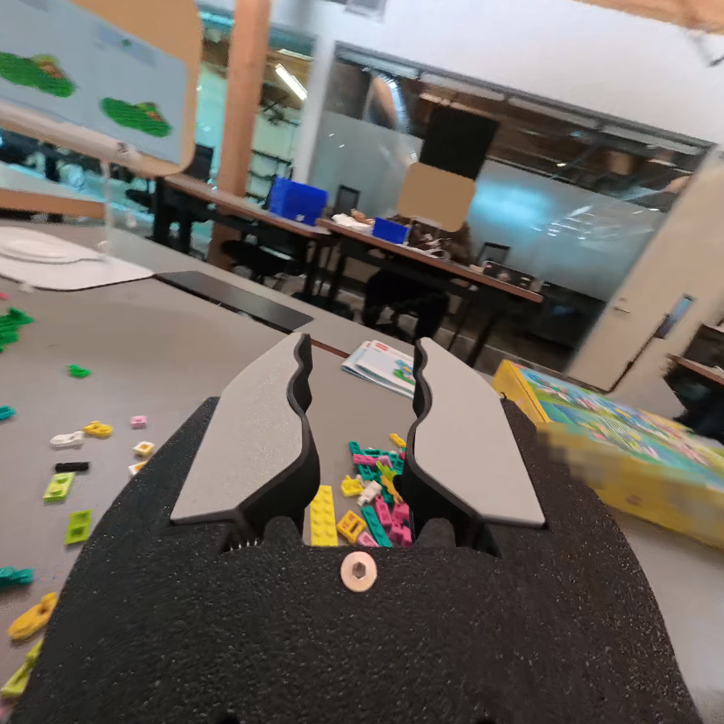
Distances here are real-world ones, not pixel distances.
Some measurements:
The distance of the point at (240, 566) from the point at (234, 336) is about 1.2 feet.
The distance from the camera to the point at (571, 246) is 10.8 feet.
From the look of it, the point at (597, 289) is 11.0 feet from the camera.
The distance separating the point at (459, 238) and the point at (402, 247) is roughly 2.3 feet.
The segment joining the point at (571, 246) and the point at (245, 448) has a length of 13.6 feet.
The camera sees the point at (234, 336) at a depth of 1.3 feet.
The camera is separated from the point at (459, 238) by 6.6 feet.
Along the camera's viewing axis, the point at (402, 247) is 5.0 feet out.
